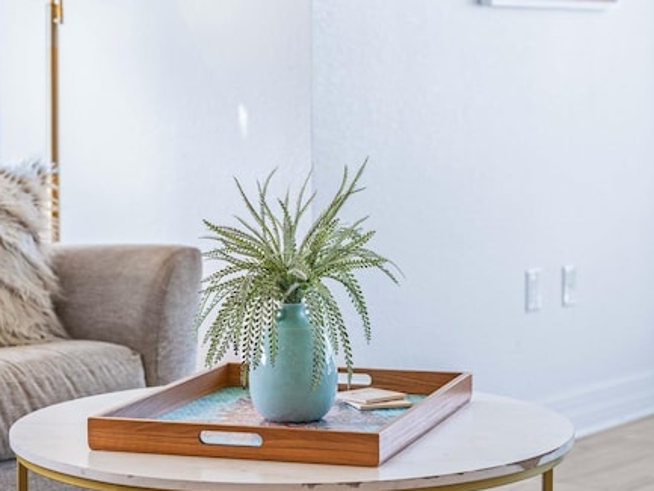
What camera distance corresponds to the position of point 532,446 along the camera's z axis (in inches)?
72.7

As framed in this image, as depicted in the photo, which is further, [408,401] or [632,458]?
[632,458]

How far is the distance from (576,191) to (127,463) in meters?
2.55

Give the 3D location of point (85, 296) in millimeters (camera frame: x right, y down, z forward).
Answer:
(-523, 111, 2999)

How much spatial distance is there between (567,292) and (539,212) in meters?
0.27

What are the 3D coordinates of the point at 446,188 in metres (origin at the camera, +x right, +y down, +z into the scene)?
(0.31, -0.15, 3.60)

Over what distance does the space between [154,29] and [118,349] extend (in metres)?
0.95

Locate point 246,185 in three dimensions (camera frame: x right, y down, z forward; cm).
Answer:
(-19, -14, 330)

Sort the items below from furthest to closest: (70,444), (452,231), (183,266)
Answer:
(452,231) → (183,266) → (70,444)

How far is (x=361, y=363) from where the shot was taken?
3.32m

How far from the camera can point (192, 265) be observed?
2945mm

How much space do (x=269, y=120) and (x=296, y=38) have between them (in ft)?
0.66

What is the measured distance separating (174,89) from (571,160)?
4.15 feet

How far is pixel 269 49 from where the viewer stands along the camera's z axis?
3.25 m

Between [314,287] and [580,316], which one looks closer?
[314,287]

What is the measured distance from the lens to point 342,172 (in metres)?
3.24

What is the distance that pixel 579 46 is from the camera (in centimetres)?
406

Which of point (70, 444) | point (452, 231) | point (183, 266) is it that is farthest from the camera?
point (452, 231)

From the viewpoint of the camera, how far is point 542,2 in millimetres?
3873

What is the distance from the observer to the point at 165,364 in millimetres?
2913

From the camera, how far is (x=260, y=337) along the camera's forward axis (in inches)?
76.1

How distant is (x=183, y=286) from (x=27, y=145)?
1.04 m

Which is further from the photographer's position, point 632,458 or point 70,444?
point 632,458
